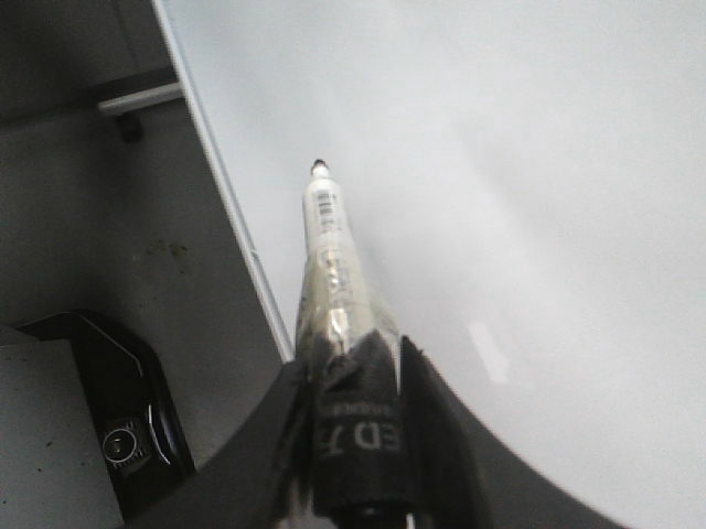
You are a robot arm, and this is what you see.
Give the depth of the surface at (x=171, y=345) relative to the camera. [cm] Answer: Approximately 107.8 cm.
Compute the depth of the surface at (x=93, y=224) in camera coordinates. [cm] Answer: Approximately 113.4 cm.
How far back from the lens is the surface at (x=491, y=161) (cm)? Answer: Approximately 29.3 cm.
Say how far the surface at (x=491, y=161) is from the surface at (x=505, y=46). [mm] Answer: Approximately 59 mm.
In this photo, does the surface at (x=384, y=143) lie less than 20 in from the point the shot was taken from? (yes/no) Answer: Yes.
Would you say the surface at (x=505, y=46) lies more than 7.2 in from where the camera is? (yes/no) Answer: Yes.
